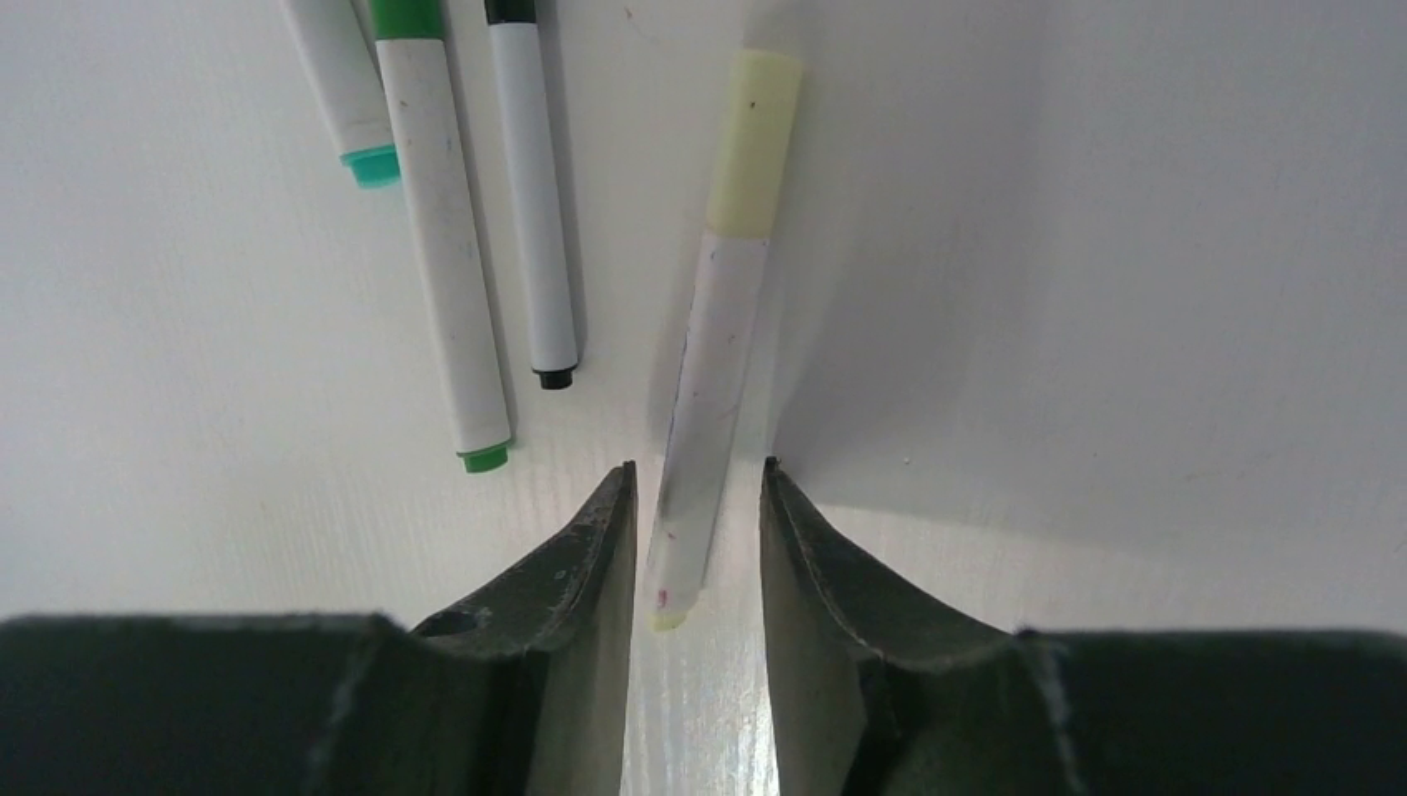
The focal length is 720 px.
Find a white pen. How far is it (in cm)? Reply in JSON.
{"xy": [764, 90], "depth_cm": 12.3}
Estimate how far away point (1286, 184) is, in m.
0.10
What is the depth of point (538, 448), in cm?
17.1
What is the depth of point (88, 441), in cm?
23.6
